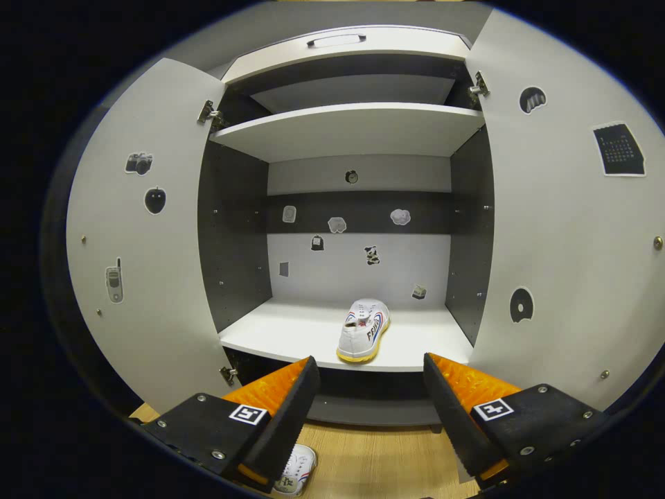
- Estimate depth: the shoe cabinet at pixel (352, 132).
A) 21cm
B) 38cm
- B
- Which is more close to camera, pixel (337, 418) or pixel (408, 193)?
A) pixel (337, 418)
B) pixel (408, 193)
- A
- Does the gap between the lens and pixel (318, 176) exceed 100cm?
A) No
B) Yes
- A
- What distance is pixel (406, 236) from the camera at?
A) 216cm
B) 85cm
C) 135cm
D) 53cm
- D
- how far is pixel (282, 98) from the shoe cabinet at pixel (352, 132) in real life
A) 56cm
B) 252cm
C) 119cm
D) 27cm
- D
